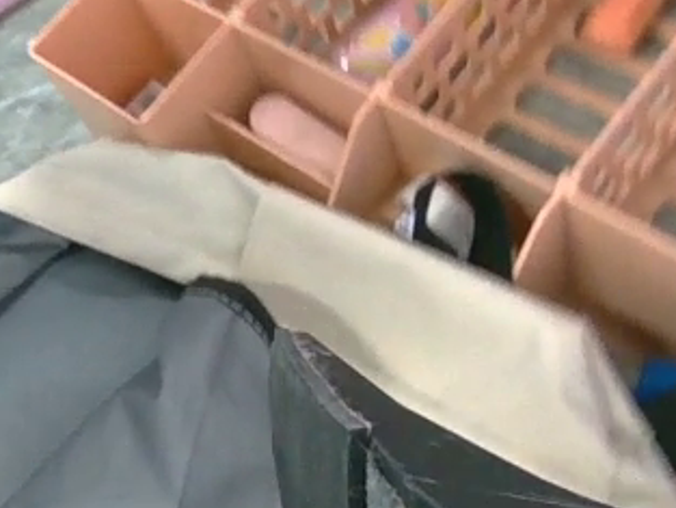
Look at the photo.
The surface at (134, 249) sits 410 millimetres from the camera.
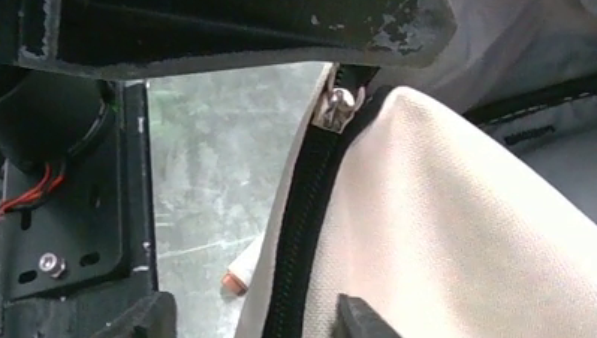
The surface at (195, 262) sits 303 millimetres from the camera.
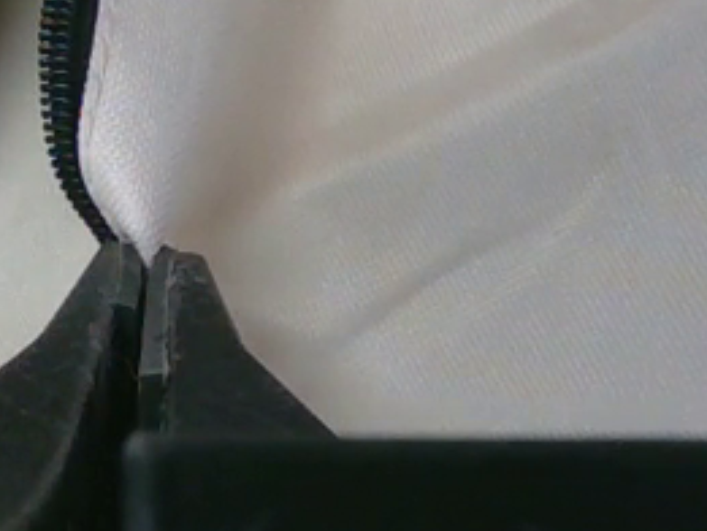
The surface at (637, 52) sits 205 millimetres from the camera.
